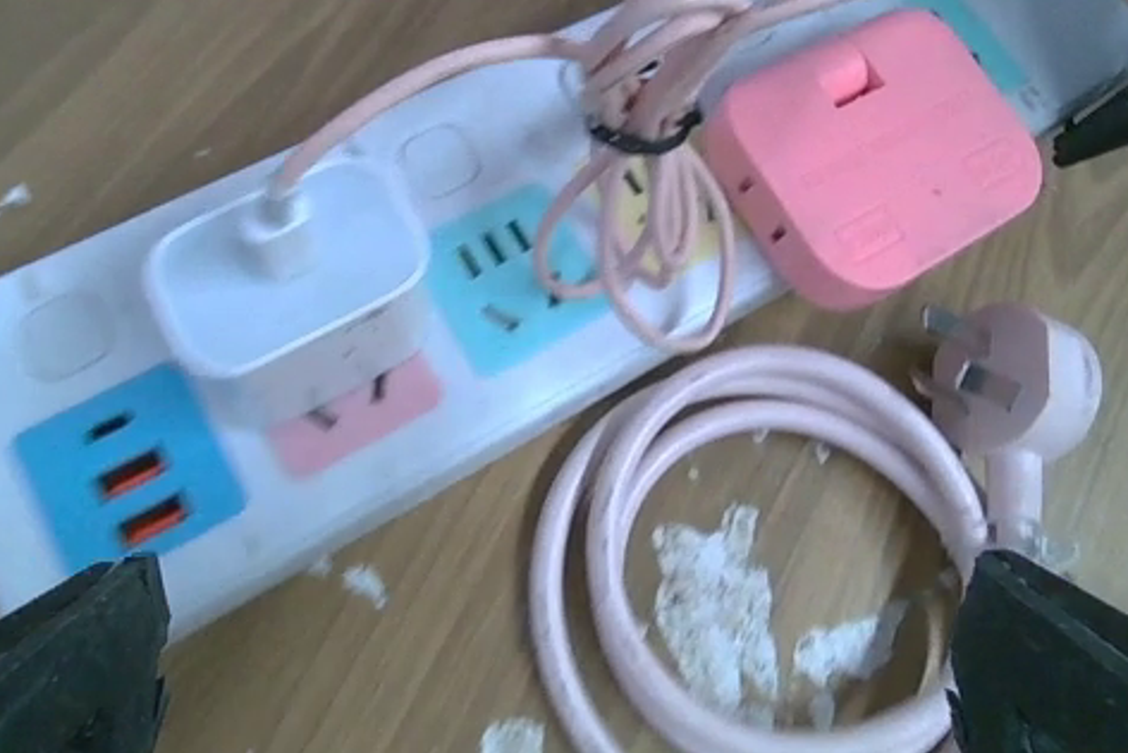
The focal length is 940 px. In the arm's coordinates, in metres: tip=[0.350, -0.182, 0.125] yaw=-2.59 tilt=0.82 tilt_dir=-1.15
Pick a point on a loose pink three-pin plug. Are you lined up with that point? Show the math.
Loose pink three-pin plug: pixel (1007, 378)
Spot straight below the gripper: (487, 628)
Offset right in the picture ≈ 0.115 m
Offset up in the picture ≈ 0.050 m
Picture right, in the arm's axes = (cos(yaw), sin(yaw)) = (cos(-2.59), sin(-2.59)) = (-0.852, -0.524)
Picture up, in the arm's axes = (-sin(yaw), cos(yaw)) = (0.524, -0.852)
Move = offset right × picture right + offset up × picture up = 0.115 × (-0.852, -0.524) + 0.050 × (0.524, -0.852) = (-0.072, -0.103) m
Target = tip + move = (0.350, -0.182) + (-0.072, -0.103) = (0.278, -0.285) m
Distance to move = √((-0.072)² + (-0.103)²) = 0.126 m
Lined up (within 0.02 m)? 0.126 ≥ 0.02, so no
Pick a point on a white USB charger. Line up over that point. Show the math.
White USB charger: pixel (285, 283)
Spot straight below the gripper: (487, 628)
Offset right in the picture ≈ -0.037 m
Offset up in the picture ≈ 0.051 m
Picture right, in the arm's axes = (cos(yaw), sin(yaw)) = (cos(-2.59), sin(-2.59)) = (-0.852, -0.524)
Picture up, in the arm's axes = (-sin(yaw), cos(yaw)) = (0.524, -0.852)
Move = offset right × picture right + offset up × picture up = -0.037 × (-0.852, -0.524) + 0.051 × (0.524, -0.852) = (0.058, -0.024) m
Target = tip + move = (0.350, -0.182) + (0.058, -0.024) = (0.408, -0.206) m
Distance to move = √(0.058² + (-0.024)²) = 0.063 m
Lined up already (within 0.02 m)? 0.063 ≥ 0.02, so no
